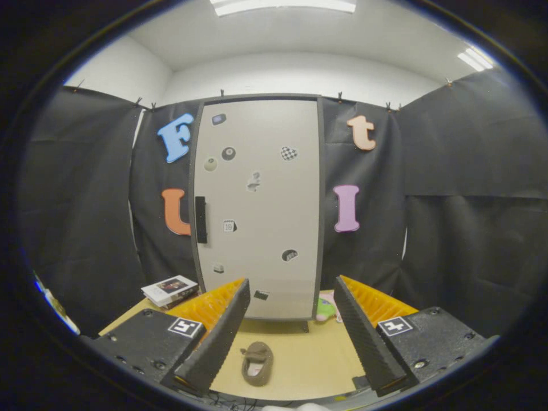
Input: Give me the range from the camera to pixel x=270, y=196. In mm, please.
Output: approx. 505 mm
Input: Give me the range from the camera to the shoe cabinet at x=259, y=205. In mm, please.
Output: approx. 509 mm
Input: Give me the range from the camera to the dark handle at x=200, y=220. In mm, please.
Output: approx. 518 mm
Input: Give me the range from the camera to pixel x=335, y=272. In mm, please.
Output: approx. 1042 mm
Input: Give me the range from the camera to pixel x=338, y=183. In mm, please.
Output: approx. 1018 mm
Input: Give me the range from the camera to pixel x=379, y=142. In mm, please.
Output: approx. 973 mm
